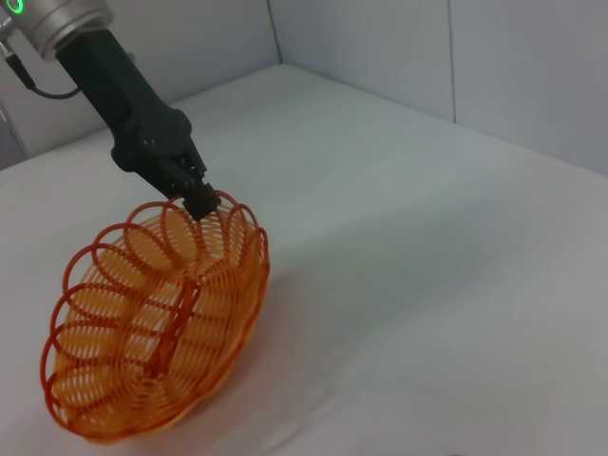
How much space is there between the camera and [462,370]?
1.094ft

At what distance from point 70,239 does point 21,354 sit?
0.515ft

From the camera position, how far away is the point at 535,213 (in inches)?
17.47

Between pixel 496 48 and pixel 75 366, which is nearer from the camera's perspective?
pixel 75 366

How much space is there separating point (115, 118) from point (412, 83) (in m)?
0.369

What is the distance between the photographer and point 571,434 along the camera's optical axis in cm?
28.7

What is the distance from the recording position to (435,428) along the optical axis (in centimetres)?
30.5

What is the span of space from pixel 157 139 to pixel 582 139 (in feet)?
1.100

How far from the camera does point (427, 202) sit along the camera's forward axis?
487 mm

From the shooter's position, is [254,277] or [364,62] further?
[364,62]

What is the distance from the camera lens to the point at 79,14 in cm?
33.3

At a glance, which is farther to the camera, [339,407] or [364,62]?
[364,62]

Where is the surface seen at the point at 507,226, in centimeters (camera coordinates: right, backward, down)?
(14.9, -43.7, -0.2)

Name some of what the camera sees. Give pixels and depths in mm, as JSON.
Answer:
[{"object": "basket", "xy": [153, 332], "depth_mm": 381}]

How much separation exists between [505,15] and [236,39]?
18.14 inches

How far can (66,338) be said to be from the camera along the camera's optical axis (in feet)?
1.160

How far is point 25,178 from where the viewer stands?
0.717 m

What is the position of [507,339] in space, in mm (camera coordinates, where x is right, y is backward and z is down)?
(118, -346, 66)
